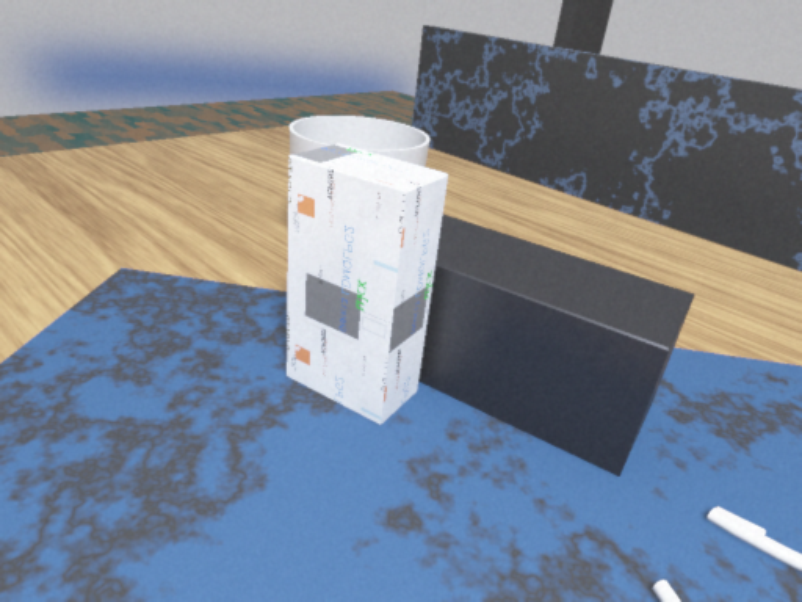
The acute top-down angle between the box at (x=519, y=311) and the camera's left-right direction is 33°.
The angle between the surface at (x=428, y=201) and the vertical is 0°.
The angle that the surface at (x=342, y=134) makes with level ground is 87°.
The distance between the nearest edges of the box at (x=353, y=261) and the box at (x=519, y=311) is 8 mm.
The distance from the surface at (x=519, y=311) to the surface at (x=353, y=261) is 75 mm.
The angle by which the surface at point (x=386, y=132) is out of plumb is 2°.
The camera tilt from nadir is 61°.
